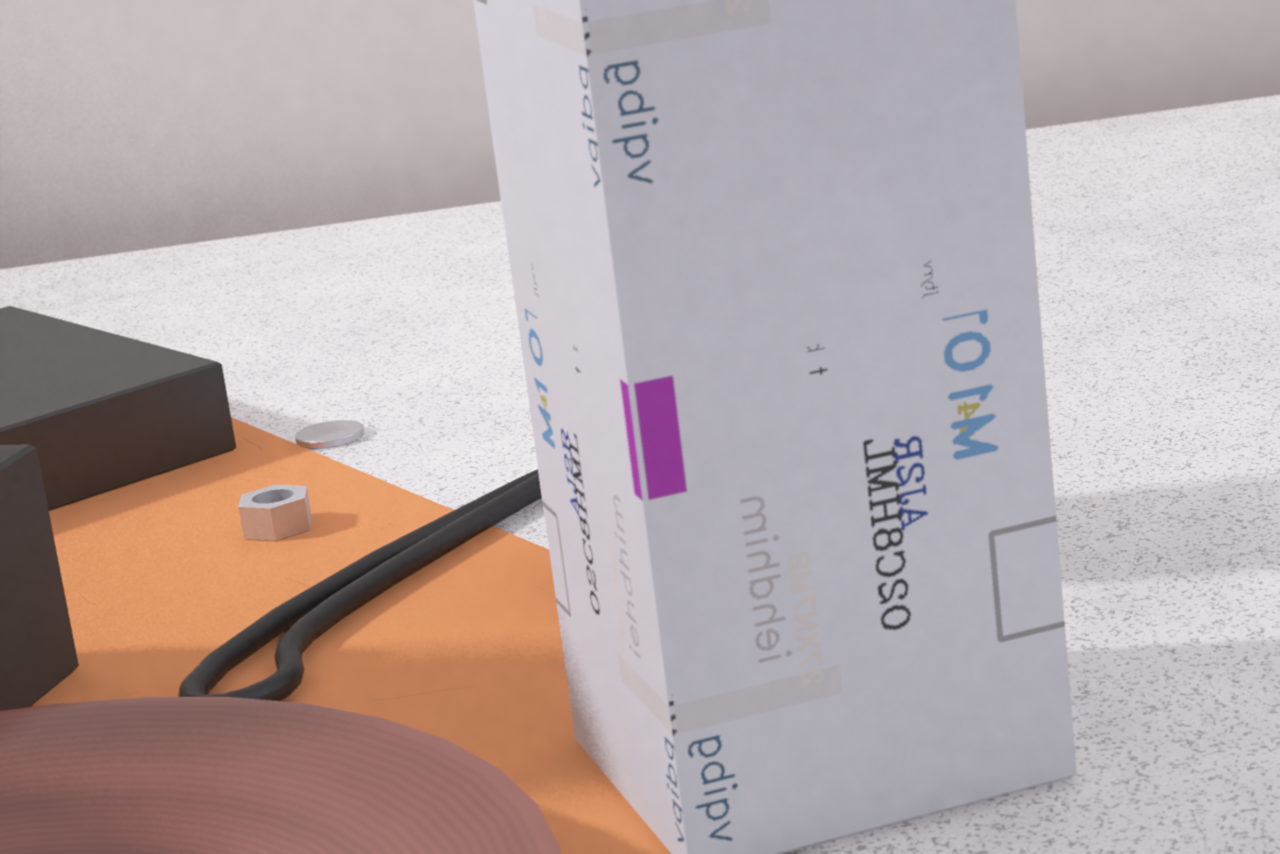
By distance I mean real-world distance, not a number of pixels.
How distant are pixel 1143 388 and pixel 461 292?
26.0 cm

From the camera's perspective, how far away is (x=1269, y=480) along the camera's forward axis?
610mm

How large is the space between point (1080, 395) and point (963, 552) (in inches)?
9.37

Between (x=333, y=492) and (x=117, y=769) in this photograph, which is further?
(x=333, y=492)

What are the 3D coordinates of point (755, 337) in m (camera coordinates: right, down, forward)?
(0.018, -0.014, 0.435)

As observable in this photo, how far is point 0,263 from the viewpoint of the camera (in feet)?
3.348

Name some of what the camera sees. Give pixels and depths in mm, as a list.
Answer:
- coin (329, 434): 725 mm

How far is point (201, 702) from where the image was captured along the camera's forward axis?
0.510 m

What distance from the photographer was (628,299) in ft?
1.401

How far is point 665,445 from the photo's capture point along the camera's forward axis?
0.435 m

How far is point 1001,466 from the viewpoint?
455 millimetres

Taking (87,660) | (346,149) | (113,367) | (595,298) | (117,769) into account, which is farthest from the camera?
(346,149)

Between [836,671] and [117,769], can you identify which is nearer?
[836,671]

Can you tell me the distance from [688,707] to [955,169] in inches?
3.86

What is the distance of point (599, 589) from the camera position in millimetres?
475

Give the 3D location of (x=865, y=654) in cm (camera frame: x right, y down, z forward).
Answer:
(3.8, 3.8, 45.6)

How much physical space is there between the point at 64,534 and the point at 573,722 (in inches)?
8.26

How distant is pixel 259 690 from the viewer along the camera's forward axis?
1.798 ft
